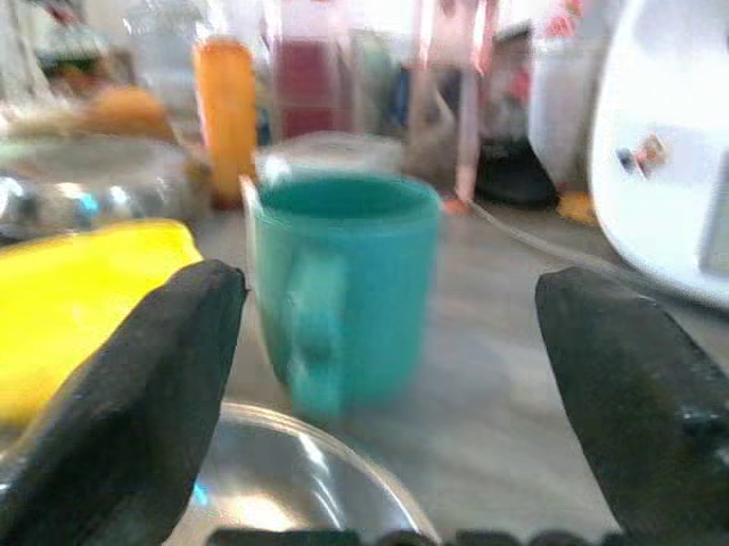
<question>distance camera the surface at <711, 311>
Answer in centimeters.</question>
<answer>28.4 cm</answer>
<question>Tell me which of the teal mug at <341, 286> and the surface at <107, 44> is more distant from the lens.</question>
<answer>the surface at <107, 44></answer>
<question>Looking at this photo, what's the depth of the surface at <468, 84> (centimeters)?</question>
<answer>43.2 cm</answer>
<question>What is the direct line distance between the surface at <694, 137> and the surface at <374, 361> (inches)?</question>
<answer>10.9 in</answer>
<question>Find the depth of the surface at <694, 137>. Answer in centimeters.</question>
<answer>30.0 cm</answer>
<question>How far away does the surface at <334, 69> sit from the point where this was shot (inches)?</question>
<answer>21.5 in</answer>
